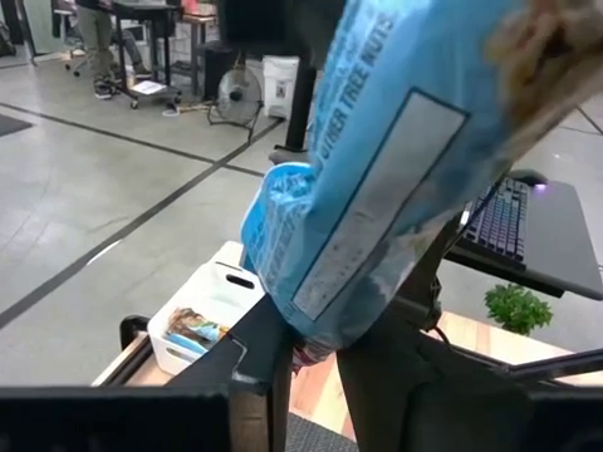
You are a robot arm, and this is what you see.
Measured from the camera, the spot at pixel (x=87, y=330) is 1.70 m away.
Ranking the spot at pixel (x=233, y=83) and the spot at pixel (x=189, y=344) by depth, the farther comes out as the spot at pixel (x=233, y=83).
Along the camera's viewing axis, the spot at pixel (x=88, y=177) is 2.80 m out.
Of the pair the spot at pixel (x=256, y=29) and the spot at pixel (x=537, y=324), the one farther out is the spot at pixel (x=537, y=324).
